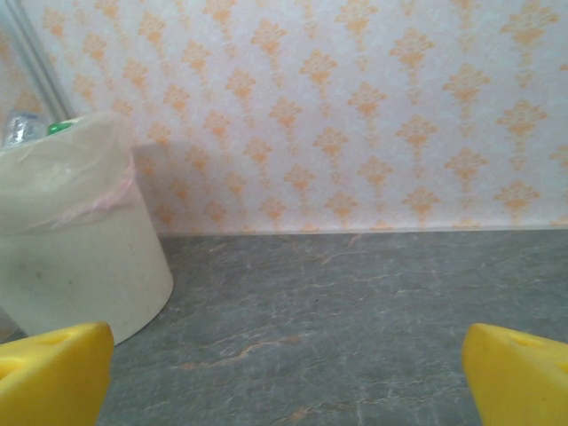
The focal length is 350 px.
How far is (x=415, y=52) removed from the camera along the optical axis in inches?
19.79

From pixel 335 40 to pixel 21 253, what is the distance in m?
0.512

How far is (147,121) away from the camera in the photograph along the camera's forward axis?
713mm

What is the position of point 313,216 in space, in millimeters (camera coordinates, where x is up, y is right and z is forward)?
(-12, 52, 689)

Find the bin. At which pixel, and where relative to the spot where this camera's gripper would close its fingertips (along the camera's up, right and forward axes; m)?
[71,240], offset (-0.002, -0.267, 0.331)

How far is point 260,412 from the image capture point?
0.361 metres

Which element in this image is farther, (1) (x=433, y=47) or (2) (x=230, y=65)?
(2) (x=230, y=65)

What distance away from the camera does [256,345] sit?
1.454ft

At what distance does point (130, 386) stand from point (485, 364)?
18.17 inches

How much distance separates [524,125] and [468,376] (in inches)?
20.93

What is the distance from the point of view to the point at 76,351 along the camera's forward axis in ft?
0.258

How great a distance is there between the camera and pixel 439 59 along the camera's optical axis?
49.6 cm

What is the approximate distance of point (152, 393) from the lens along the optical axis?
413 mm

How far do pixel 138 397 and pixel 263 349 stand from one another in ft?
0.520

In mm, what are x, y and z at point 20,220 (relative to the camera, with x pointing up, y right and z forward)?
(-12, -299, 386)

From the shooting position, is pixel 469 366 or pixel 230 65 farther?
pixel 230 65

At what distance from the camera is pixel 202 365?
1.427 ft

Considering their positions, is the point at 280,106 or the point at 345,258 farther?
the point at 280,106
